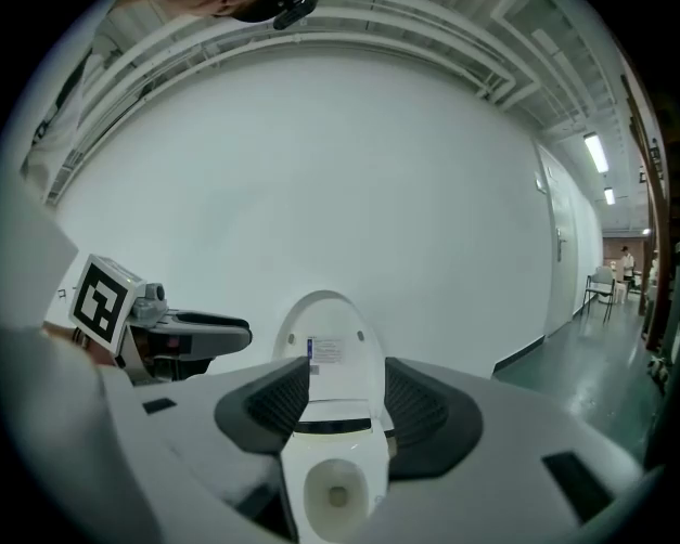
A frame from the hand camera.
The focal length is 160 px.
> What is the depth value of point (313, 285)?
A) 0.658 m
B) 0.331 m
A
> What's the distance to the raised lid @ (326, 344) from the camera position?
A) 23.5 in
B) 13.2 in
A
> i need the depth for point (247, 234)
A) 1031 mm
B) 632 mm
B
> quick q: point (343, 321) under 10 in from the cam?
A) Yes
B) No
B
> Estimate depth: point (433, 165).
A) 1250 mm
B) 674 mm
B
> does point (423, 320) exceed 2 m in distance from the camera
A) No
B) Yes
A
